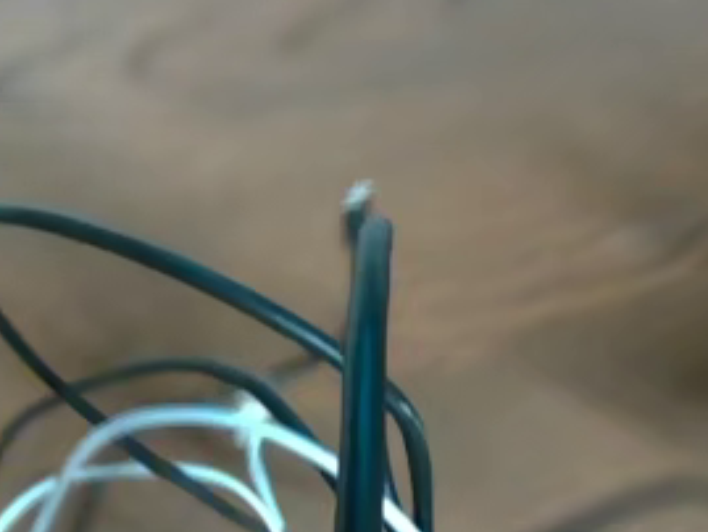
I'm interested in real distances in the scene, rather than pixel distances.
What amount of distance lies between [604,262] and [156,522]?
31.7 centimetres

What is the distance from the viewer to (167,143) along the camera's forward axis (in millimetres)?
524

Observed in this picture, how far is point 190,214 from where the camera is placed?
502 millimetres

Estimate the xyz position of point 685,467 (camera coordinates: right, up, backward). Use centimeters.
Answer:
(19.0, -11.6, -48.5)

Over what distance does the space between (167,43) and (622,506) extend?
39.8cm

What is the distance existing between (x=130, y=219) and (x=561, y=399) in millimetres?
268

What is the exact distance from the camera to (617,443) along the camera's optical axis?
0.483 m

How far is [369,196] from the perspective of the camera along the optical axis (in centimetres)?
53.4

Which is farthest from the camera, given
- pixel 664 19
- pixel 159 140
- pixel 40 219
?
pixel 664 19

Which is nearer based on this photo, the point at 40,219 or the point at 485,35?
the point at 40,219

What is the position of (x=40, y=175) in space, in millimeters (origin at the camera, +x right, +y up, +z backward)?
(-180, 52, -494)

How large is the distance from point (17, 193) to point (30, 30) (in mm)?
123

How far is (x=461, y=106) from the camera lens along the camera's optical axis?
0.589 m

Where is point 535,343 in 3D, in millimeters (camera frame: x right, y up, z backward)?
(107, -46, -506)

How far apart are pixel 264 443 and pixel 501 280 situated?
0.180 meters

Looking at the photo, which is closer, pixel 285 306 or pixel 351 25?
pixel 285 306

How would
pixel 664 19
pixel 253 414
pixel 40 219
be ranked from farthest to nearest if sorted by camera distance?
pixel 664 19
pixel 40 219
pixel 253 414

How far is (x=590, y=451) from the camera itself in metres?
0.477

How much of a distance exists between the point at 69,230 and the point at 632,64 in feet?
1.387

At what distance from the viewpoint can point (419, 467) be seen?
0.449 meters

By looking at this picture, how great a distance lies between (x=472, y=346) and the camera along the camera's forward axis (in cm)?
49.5

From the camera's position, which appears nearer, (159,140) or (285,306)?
(285,306)

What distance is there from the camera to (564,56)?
634mm
